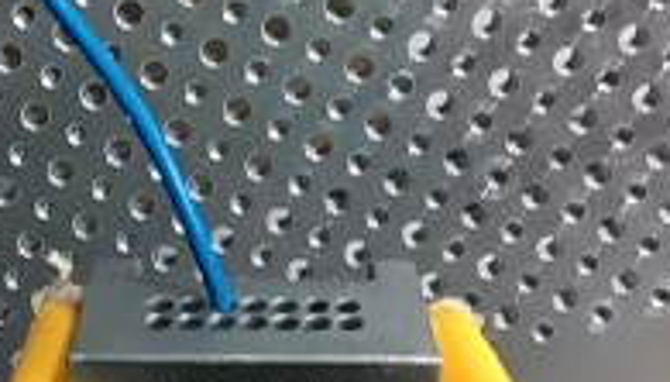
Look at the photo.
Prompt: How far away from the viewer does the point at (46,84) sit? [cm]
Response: Approx. 31.3 centimetres

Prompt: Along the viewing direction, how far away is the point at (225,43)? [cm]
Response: Approx. 31.7 centimetres

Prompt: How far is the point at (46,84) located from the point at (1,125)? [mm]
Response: Approx. 20 millimetres

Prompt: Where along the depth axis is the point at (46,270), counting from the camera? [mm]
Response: Approx. 337 millimetres

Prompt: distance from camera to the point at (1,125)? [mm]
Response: Approx. 316 millimetres

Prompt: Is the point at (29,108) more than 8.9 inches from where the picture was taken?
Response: Yes

